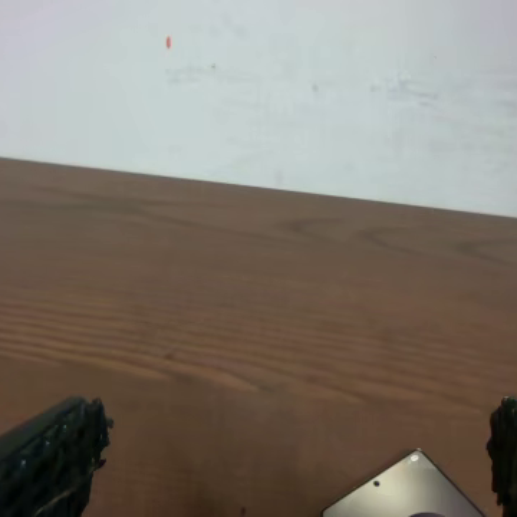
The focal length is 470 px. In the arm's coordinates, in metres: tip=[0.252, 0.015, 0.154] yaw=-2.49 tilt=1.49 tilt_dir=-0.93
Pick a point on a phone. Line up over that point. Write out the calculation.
Phone: pixel (412, 490)
Going straight down, the gripper lands: below the picture
Offset right in the picture ~ 0.081 m
Offset up in the picture ~ 0.091 m
Picture right, in the arm's axes = (cos(yaw), sin(yaw)) = (cos(-2.49), sin(-2.49)) = (-0.795, -0.606)
Picture up, in the arm's axes = (-sin(yaw), cos(yaw)) = (0.606, -0.795)
Move = offset right * picture right + offset up * picture up = 0.081 * (-0.795, -0.606) + 0.091 * (0.606, -0.795) = (-0.009, -0.121) m
New position = tip + move = (0.252, 0.015) + (-0.009, -0.121) = (0.243, -0.106) m
Distance to move = sqrt((-0.009)**2 + (-0.121)**2) = 0.121 m
Lined up already (within 0.02 m)? 0.121 >= 0.02, so no
